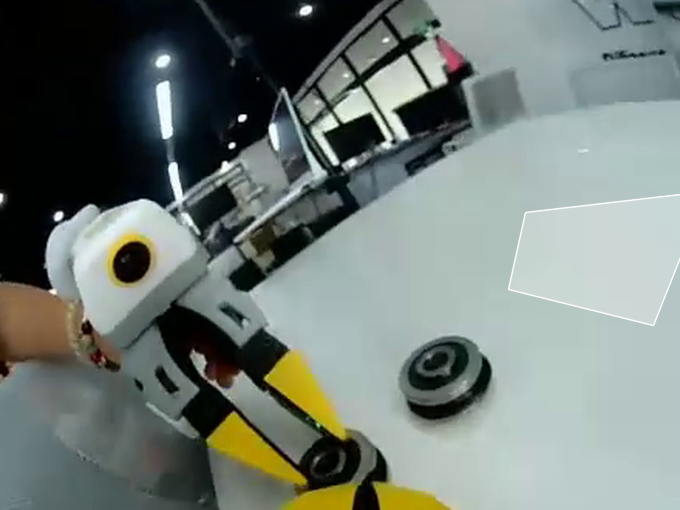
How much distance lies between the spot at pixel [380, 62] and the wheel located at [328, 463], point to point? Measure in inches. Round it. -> 163 inches
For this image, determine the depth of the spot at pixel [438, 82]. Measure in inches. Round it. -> 120 inches
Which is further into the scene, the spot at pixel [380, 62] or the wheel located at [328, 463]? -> the spot at pixel [380, 62]
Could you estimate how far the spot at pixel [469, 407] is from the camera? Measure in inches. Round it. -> 5 inches
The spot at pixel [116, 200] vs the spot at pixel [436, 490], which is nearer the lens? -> the spot at pixel [436, 490]
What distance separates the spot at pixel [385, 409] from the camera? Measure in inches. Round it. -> 6 inches
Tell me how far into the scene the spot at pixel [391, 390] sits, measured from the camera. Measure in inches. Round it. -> 7 inches
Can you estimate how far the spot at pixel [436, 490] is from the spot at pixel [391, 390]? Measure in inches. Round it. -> 3 inches
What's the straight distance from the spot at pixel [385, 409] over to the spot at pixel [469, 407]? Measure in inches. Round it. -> 2 inches
